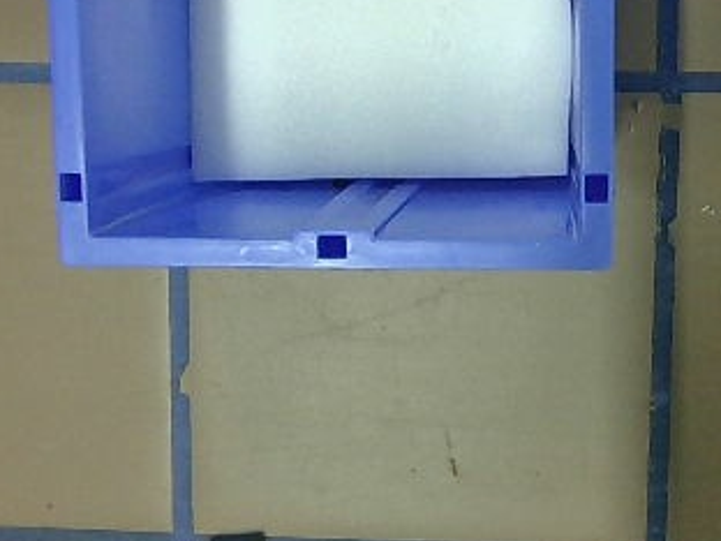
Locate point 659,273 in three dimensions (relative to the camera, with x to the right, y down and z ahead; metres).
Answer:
(0.145, 0.002, 0.510)

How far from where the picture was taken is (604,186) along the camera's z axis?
0.37m

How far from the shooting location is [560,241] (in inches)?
14.94

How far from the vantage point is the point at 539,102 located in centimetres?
47.0

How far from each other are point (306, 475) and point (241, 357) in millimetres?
69

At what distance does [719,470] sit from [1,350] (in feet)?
1.21

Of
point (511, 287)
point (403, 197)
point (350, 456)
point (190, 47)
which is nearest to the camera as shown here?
point (403, 197)

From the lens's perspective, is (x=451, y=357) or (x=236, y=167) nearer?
(x=236, y=167)

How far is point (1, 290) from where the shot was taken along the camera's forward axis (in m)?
0.58

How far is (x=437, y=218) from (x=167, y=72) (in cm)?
13.9

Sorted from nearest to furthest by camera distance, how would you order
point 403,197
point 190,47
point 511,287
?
point 403,197
point 190,47
point 511,287

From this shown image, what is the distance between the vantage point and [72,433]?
1.925 feet

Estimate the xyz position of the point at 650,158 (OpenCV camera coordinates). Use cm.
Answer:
(13.9, -5.3, 49.9)

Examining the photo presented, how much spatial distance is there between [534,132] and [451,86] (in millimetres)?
43

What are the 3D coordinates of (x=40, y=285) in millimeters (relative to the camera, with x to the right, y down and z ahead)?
(-160, 6, 573)

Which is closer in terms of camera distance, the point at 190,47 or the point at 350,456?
the point at 190,47

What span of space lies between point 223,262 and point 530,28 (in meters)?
0.17

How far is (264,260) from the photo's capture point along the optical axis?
1.306 feet

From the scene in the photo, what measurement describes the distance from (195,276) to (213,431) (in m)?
0.08

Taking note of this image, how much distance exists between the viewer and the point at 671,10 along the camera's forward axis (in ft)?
1.58

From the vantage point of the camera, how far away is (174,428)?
57.5cm

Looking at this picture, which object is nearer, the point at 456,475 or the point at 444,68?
the point at 444,68

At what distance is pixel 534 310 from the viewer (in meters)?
0.53
